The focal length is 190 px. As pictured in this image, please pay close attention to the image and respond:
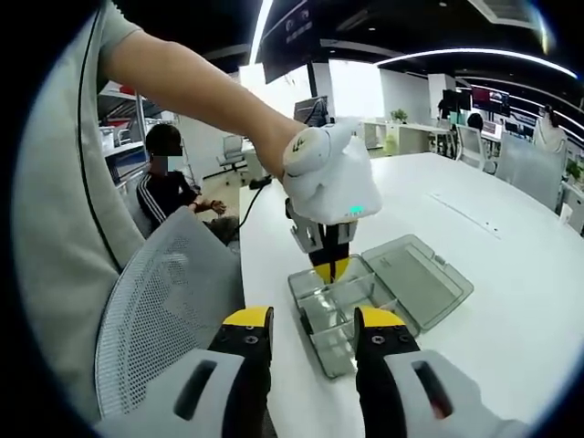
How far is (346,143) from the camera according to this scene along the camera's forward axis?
0.399ft

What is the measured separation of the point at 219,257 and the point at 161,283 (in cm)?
14.8

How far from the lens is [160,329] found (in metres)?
0.153

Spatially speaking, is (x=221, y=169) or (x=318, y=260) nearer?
(x=318, y=260)

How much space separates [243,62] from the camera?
297.8 centimetres

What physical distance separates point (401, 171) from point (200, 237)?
0.793 metres

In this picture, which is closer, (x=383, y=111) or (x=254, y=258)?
(x=254, y=258)

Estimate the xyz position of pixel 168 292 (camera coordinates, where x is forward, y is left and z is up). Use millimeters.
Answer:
(199, 187, -95)

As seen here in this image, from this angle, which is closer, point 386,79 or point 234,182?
point 234,182

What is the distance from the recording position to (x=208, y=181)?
12.974 feet

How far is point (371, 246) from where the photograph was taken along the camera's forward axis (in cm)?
37.1

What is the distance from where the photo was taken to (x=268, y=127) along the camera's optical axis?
0.179m

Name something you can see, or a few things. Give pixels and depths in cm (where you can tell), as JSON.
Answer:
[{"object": "open lid", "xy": [424, 274], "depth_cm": 26.8}, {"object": "white table", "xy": [511, 246]}, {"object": "person", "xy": [169, 187]}, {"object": "box", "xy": [336, 345], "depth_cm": 21.1}, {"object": "grey mesh chair", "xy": [164, 301]}]

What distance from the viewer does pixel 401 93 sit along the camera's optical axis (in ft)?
13.146

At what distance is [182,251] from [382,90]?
5574 mm

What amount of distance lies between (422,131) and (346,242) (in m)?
4.344

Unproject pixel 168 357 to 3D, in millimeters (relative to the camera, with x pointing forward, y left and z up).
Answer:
(137, 160, -156)

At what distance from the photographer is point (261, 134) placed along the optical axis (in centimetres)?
18.2
